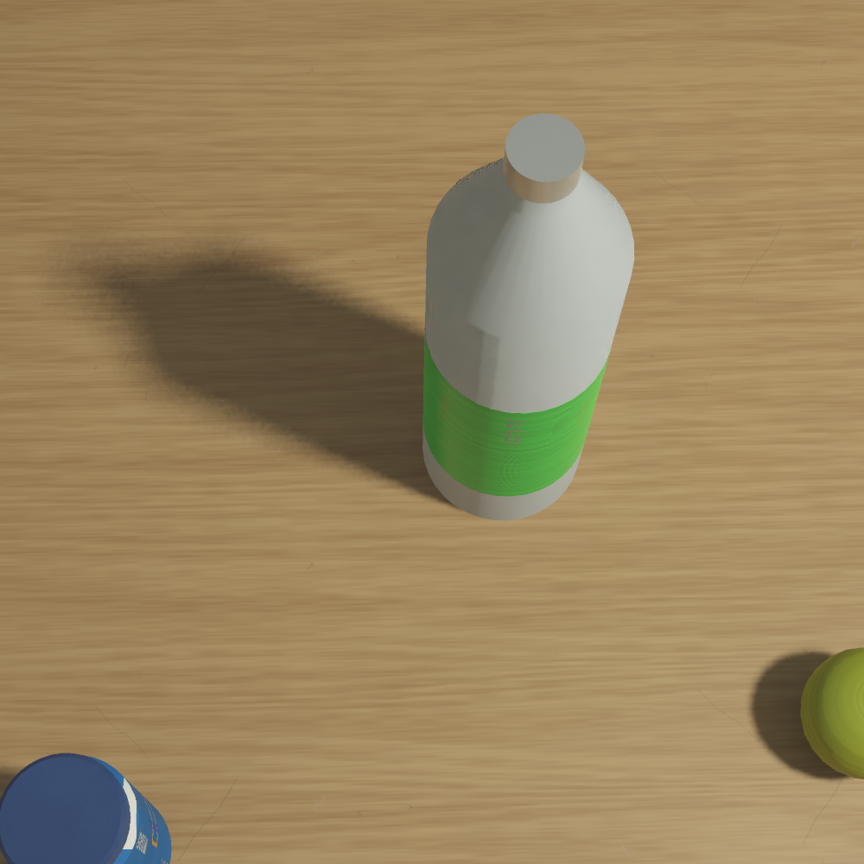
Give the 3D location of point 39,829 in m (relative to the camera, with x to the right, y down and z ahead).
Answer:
(-0.168, 0.170, 0.677)

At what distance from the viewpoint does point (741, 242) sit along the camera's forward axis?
36.73 inches

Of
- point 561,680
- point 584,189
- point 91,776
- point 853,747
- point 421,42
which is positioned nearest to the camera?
point 584,189

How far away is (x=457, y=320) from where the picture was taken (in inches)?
26.04

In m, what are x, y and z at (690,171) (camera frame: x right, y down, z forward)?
(0.156, -0.157, 0.950)

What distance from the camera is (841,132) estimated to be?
962mm

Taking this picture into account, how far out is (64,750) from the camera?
2.684 feet

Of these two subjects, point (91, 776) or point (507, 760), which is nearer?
point (91, 776)

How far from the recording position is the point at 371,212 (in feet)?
3.075

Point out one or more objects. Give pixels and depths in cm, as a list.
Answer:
- bottle [519, 320]: 64.5 cm

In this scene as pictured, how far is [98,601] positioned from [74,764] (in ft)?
0.558

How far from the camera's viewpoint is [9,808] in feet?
2.233

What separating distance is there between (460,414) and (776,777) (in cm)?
25.9

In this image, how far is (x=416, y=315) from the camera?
0.913m

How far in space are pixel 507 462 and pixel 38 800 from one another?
0.892 feet

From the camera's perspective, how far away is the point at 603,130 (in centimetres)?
96.0

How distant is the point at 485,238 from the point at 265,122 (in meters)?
0.369

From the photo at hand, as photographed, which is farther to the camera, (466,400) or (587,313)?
(466,400)
